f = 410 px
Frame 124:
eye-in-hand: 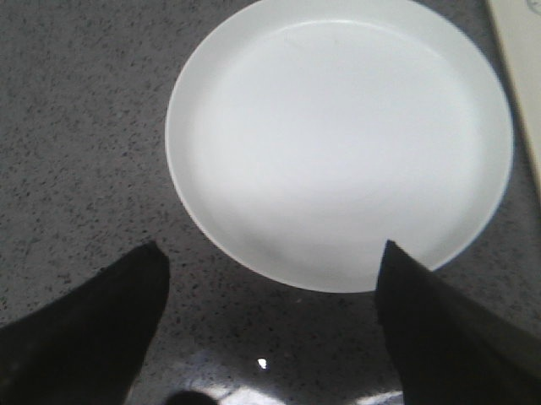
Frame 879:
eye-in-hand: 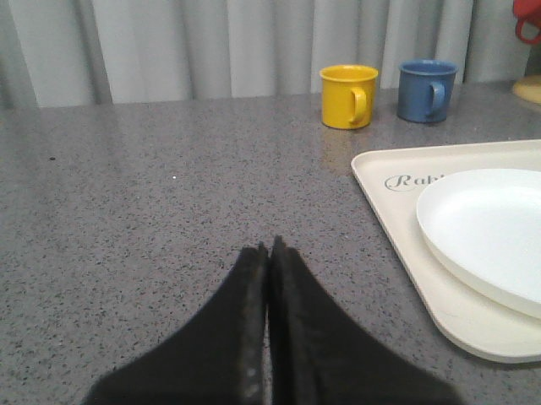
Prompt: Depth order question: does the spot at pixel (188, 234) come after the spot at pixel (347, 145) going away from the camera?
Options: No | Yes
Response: No

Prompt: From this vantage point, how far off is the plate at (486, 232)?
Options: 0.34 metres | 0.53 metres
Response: 0.34 metres

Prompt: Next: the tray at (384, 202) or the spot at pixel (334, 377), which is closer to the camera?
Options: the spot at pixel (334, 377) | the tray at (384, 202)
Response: the spot at pixel (334, 377)

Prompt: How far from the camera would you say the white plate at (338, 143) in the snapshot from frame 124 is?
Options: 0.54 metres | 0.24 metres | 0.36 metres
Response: 0.24 metres

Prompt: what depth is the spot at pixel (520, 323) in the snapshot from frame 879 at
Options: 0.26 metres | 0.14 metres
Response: 0.26 metres

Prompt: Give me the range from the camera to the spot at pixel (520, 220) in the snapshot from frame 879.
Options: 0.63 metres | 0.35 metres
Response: 0.35 metres

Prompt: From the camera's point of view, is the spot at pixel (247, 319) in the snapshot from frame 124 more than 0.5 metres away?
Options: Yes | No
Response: No

